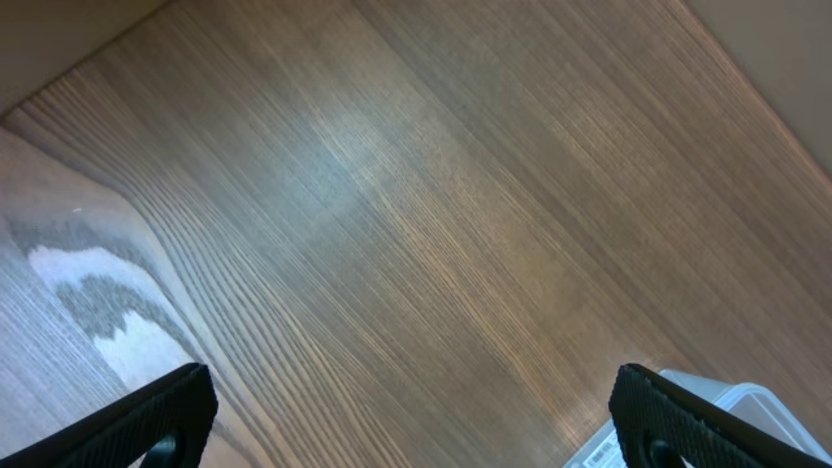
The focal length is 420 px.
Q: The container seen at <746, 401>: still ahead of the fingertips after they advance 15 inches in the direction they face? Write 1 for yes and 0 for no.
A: 0
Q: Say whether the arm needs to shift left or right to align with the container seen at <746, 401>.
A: For the container seen at <746, 401>, it's right.
